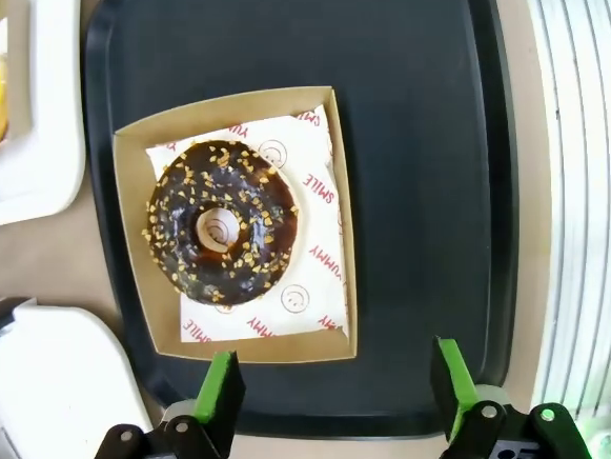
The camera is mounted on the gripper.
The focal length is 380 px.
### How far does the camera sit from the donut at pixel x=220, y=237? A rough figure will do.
224mm

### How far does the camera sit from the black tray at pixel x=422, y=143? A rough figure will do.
213mm

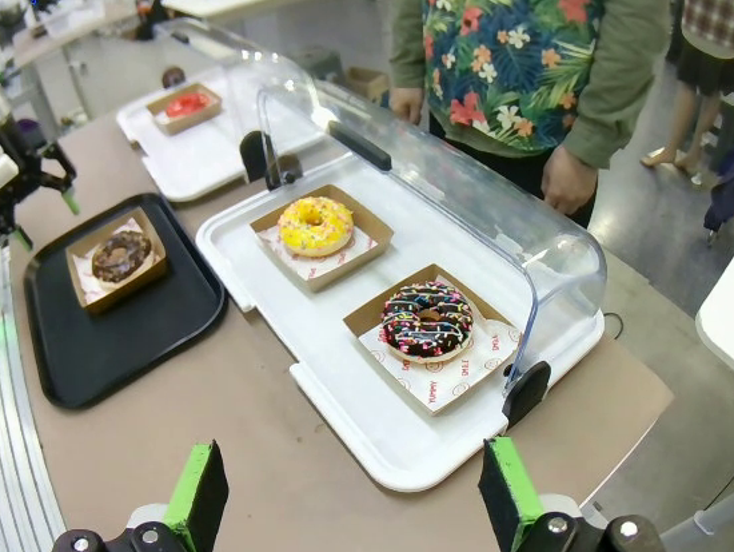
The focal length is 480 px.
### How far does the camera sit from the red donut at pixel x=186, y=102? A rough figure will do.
891mm

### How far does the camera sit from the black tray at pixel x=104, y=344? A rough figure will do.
528mm

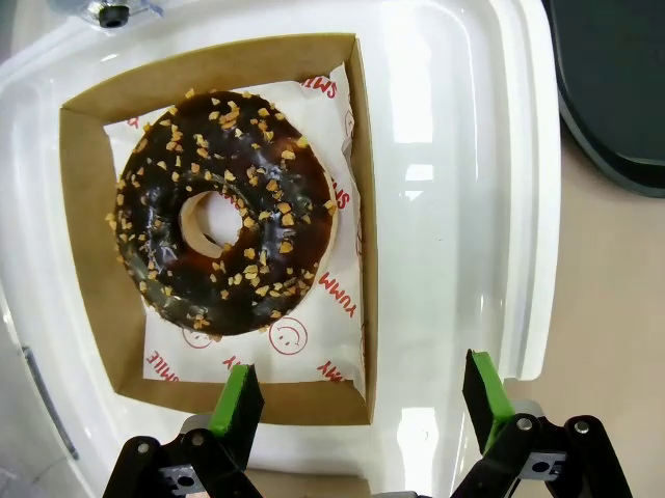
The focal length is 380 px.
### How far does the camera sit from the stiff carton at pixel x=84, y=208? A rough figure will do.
146mm

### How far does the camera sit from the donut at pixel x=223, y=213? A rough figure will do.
163mm

